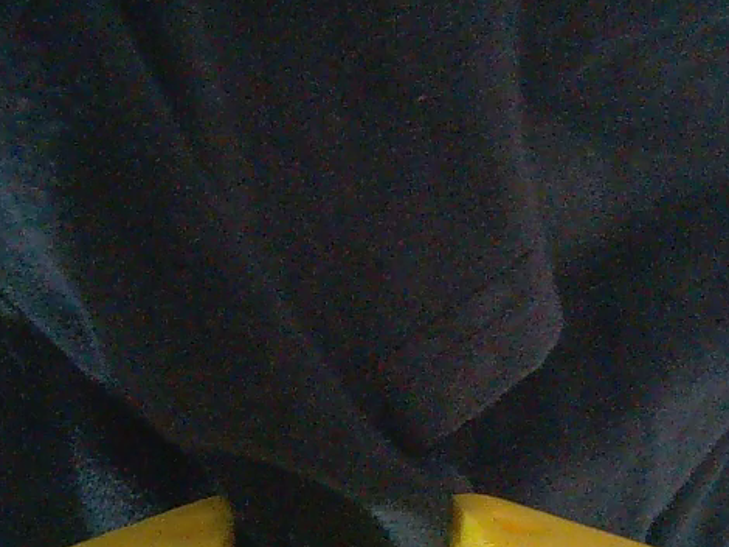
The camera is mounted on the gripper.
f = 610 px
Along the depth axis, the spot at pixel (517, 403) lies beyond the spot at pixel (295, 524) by 70 mm.
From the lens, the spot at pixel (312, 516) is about 79 mm away.
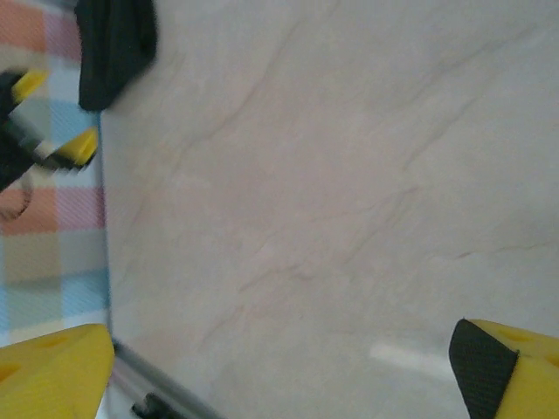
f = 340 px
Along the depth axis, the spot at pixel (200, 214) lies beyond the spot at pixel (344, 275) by 150 mm.
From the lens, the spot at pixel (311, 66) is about 303 mm away.
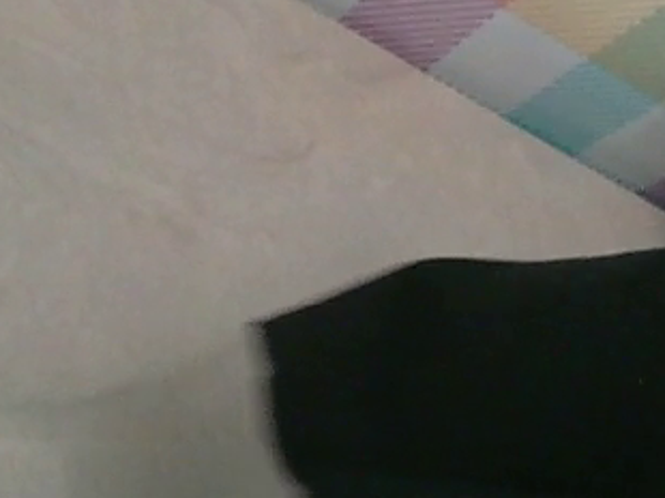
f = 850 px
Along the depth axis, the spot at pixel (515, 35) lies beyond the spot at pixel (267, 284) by 139 mm.
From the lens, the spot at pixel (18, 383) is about 399 mm away.
